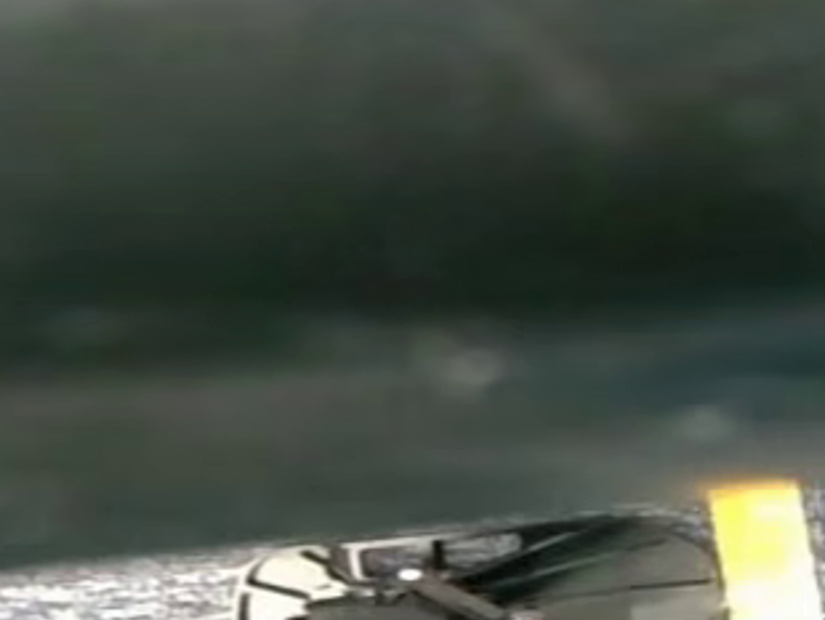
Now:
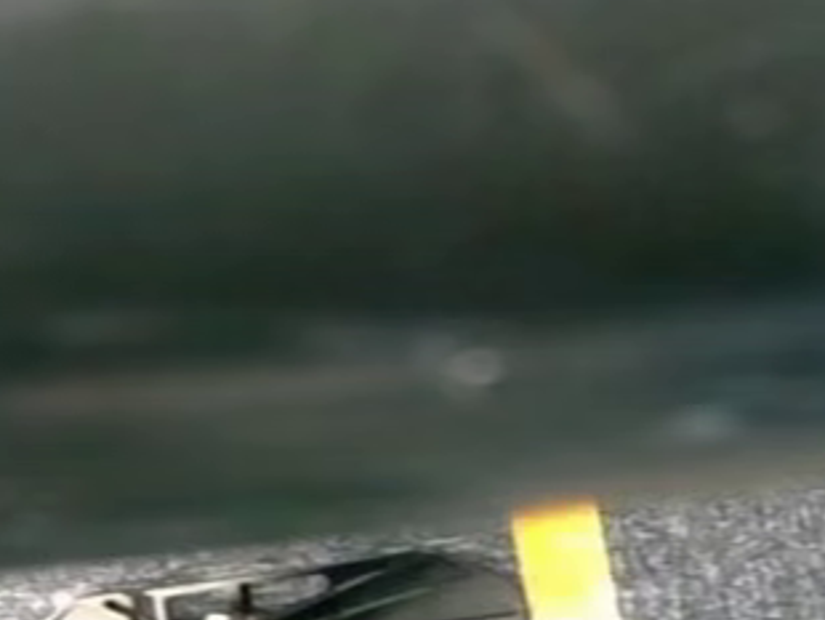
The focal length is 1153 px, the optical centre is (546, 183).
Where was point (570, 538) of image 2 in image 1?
[768, 507]
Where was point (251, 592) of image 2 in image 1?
[443, 548]
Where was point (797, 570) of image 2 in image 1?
out of view
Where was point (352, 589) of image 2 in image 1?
[545, 549]
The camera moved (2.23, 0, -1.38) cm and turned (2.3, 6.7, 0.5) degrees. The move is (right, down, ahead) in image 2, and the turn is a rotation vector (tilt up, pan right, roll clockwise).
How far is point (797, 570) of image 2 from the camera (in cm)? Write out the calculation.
Same point in image 1: out of view, so can't triangulate
Estimated depth ≈ 43.6 cm
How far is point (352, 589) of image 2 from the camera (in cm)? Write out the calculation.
Same point in image 1: (545, 549)
Lens distortion: small
Corrected for the turn = (545, 549) rotated by (-2.3, -6.7, -0.5) degrees = (412, 604)
Parallax in x = 412 - 352 = 60 px
Pixels from centre = 412 - 546 = -134 px
Depth = (focal length * move right - pixels from centre * move ahead) / parallax = (1153 * 2.23 - (-134) * (-1.38)) / 60 = (2571.19 - 184.92) / 60 = 2386.27 / 60 = 39.8 cm
